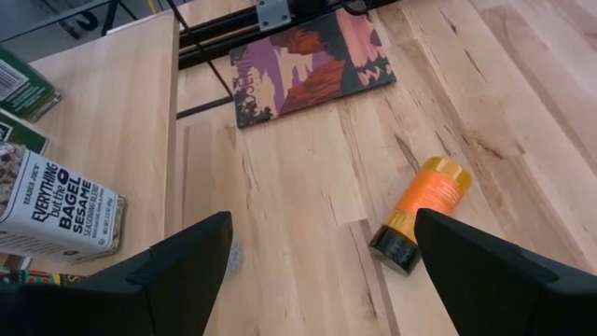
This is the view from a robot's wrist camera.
Measured from the fingertips, the black cap at pixel (393, 247) is 173 millimeters away.
The camera sees the orange bottle at pixel (440, 185) at a depth of 274 millimeters.
Measured left/right from the fingertips, the orange bottle at pixel (440, 185) sits 116 millimeters right.
